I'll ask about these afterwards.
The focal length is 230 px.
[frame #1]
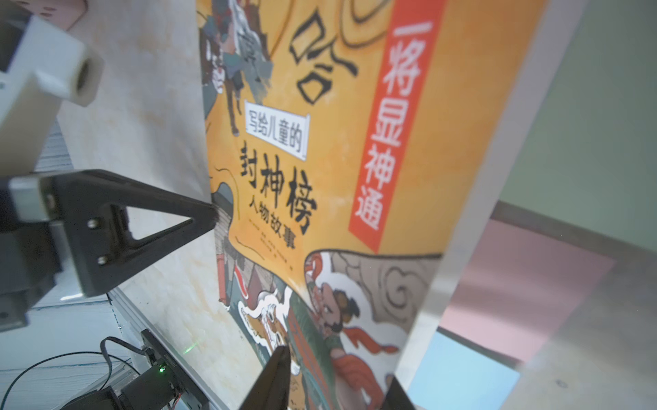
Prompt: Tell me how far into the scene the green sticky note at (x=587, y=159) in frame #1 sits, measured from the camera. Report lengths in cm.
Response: About 7 cm

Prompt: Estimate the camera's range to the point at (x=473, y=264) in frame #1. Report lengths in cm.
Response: About 9 cm

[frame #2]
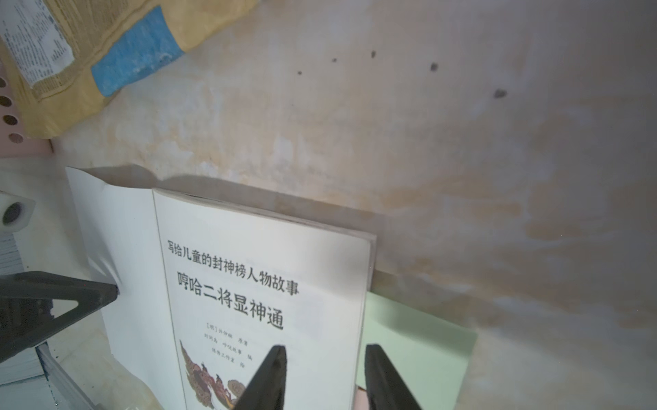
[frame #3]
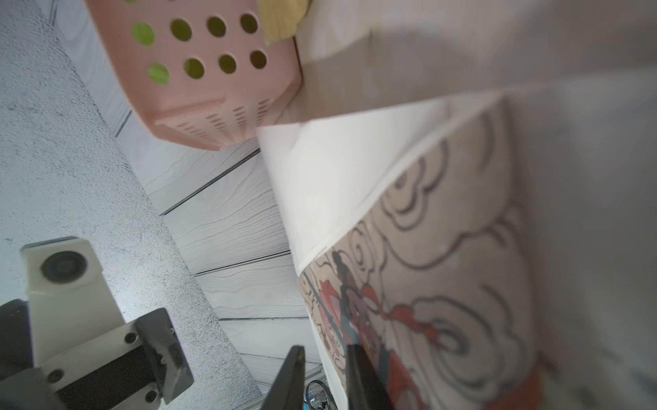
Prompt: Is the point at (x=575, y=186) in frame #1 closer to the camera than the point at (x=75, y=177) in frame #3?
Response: Yep

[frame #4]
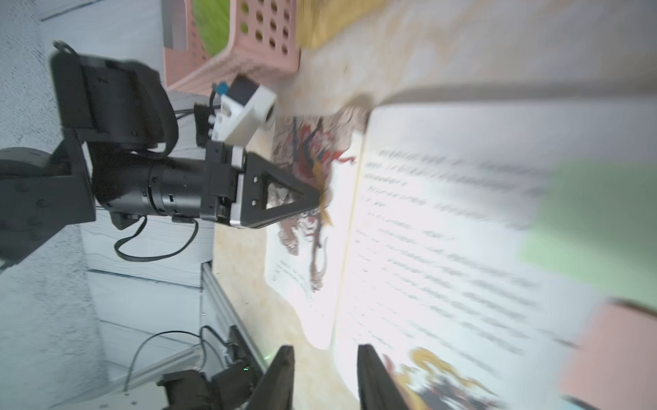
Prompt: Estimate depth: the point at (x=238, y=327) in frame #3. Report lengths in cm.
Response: About 56 cm

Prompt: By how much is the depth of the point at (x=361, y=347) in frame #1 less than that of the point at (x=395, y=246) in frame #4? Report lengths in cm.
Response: 10 cm

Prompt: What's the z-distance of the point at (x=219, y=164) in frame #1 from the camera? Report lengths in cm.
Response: About 16 cm

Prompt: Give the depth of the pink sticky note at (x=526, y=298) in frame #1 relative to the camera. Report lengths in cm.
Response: About 9 cm

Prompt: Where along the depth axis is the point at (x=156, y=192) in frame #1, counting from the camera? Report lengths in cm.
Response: About 15 cm

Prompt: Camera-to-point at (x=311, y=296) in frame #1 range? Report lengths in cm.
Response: About 11 cm

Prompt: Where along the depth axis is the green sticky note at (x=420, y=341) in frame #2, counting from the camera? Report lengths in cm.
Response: About 11 cm

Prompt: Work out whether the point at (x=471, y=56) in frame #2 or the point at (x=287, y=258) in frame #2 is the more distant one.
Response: The point at (x=287, y=258) in frame #2

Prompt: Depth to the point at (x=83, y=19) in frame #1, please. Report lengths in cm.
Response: About 22 cm

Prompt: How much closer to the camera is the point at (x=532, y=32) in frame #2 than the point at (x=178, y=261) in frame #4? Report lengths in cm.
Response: 50 cm

